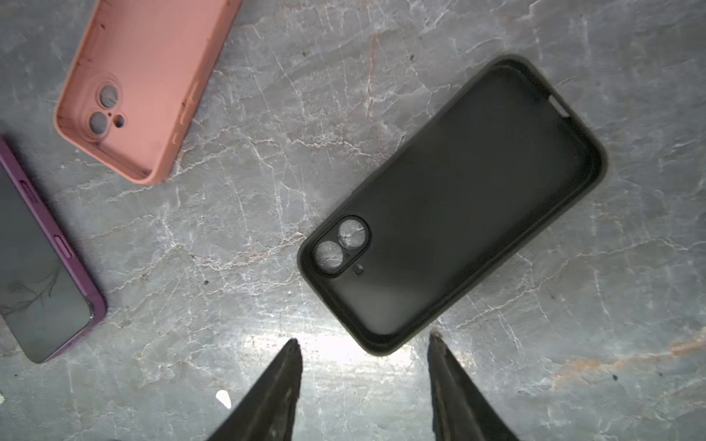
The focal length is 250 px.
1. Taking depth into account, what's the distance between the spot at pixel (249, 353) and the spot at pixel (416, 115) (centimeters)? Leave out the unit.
16.6
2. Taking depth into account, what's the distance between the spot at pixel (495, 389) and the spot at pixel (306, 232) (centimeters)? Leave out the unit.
13.2
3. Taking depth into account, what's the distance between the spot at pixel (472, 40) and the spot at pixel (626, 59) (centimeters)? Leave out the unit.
7.2
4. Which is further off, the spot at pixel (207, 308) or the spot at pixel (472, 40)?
spot at pixel (207, 308)
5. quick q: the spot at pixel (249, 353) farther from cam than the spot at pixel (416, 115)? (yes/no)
Yes
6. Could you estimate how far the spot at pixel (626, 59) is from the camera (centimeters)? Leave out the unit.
11.9
